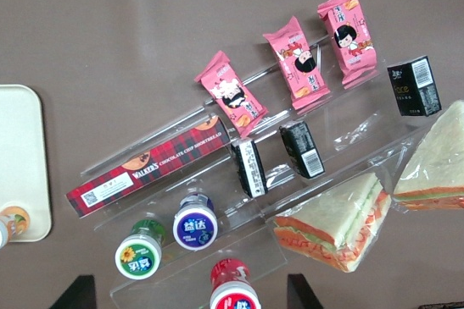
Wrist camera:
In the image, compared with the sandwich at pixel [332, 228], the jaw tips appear lower.
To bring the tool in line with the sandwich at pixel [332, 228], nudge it right.
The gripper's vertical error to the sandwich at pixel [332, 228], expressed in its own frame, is 0.03 m down.
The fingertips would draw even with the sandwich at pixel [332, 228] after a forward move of 0.18 m.
